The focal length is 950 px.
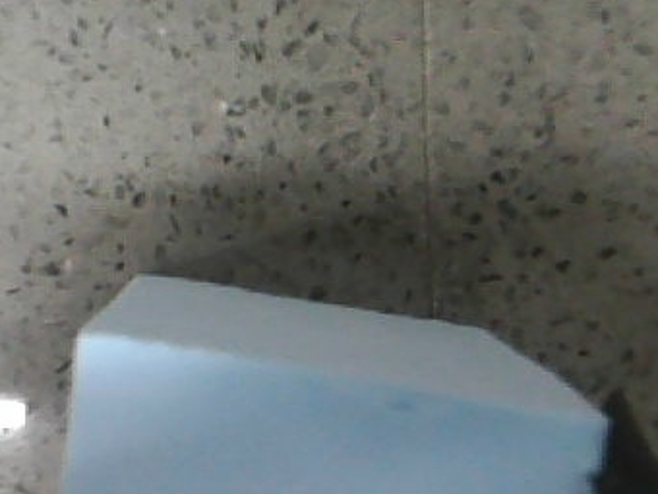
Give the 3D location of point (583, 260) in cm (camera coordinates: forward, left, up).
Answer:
(16.7, -4.3, -0.2)

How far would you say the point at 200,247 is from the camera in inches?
6.30

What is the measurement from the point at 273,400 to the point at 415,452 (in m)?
0.017

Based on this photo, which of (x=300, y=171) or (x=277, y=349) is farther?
(x=300, y=171)

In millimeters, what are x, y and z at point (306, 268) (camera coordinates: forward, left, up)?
(162, 4, -4)

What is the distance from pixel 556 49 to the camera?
0.537 feet

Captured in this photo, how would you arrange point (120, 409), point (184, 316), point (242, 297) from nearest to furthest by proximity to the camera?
point (120, 409), point (184, 316), point (242, 297)

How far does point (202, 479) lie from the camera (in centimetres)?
10.4

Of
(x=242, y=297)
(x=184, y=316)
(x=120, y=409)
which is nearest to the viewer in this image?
(x=120, y=409)

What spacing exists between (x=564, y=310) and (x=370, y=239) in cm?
3.6

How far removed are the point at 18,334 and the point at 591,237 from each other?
9.9cm

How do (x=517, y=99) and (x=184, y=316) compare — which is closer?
(x=184, y=316)

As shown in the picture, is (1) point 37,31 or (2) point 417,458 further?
(1) point 37,31

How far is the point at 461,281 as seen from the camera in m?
0.166

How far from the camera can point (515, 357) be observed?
14.3 cm

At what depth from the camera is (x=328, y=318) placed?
0.475 feet

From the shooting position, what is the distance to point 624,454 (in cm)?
11.3

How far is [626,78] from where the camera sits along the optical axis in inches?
6.51

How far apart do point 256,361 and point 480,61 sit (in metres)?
0.079

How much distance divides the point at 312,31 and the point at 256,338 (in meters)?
0.063

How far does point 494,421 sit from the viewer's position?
107mm

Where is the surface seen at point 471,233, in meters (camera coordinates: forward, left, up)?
(0.165, -0.024, 0.002)

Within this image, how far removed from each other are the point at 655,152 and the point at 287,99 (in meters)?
0.062
